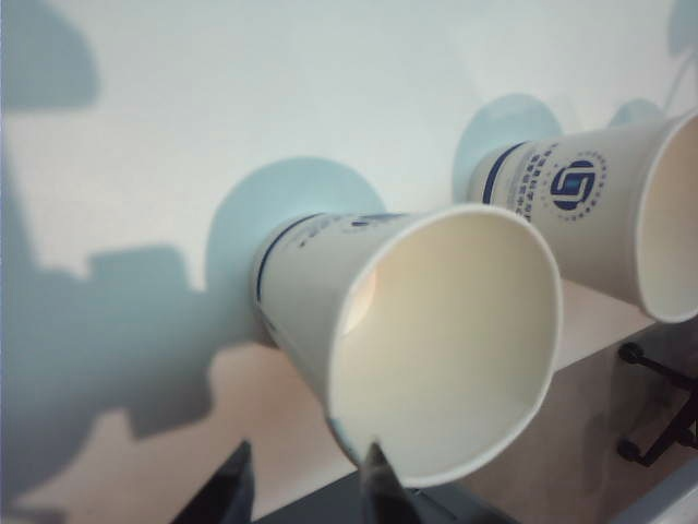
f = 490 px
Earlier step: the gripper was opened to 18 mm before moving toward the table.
<question>How far off is the point at (611,213) from whoever took this picture?</question>
<answer>0.160 m</answer>
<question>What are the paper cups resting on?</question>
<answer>The paper cups are resting on a pale tabletop.</answer>
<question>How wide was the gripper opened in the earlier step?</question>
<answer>The gripper was opened to 18 mm.</answer>
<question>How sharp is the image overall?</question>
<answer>Slightly soft and blurry.</answer>
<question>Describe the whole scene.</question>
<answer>Two white paper cups with dark blue printing stand on a pale tabletop, with bluish shadows cast across it. The dark tips of a gripper show at the bottom edge. Beyond the table edge, the floor and part of a black wheeled base can be seen.</answer>
